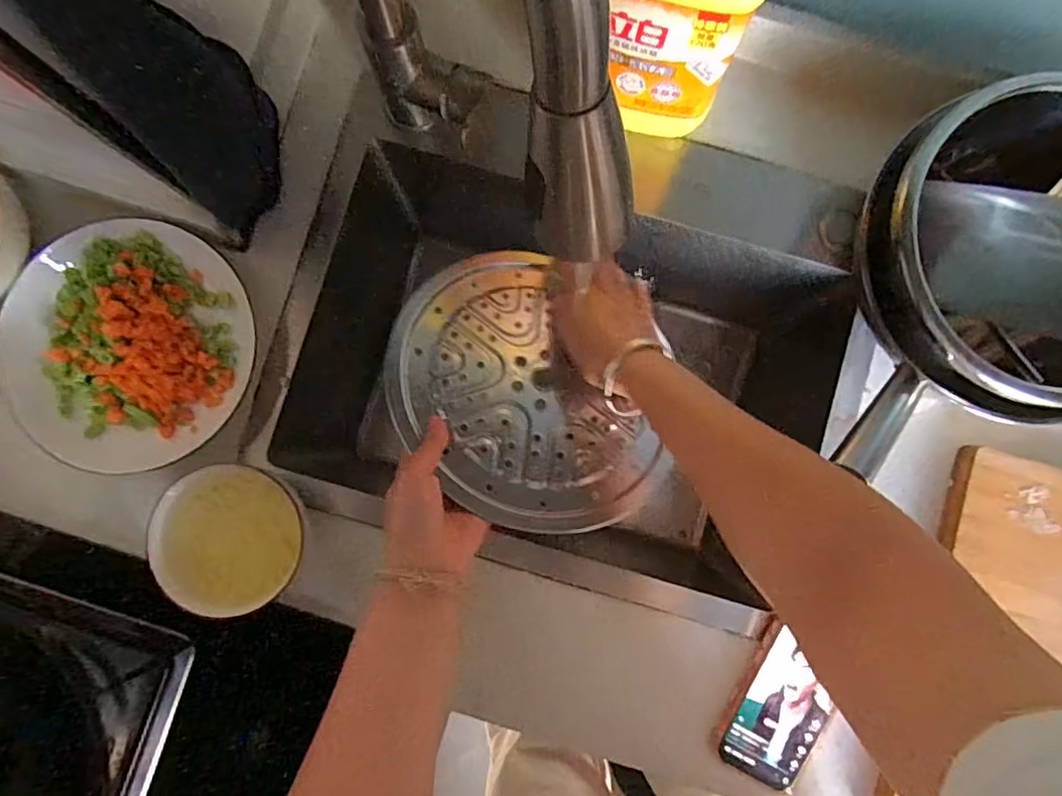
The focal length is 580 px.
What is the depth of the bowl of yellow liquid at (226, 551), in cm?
45.8
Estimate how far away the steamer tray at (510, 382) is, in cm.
47.8
